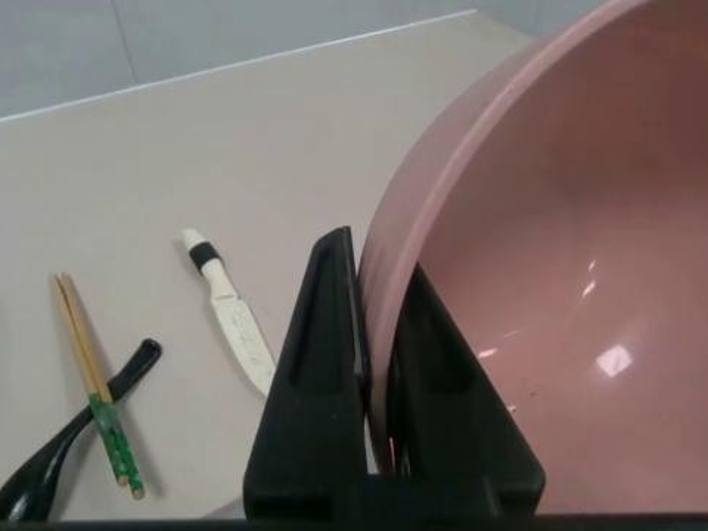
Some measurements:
In the depth comparison of the small white knife seen at <230, 319> and the black spoon seen at <36, 475>, the closer one is the black spoon.
The bowl seen at <593, 280> has a depth from the camera of 16.0 cm.
Along the camera's viewing axis, the surface at <506, 457> is 6.7 cm out.
The surface at <640, 463> lies at roughly 15.0 cm from the camera.
The z-distance from the camera to the surface at <219, 375> is 38.8 cm.
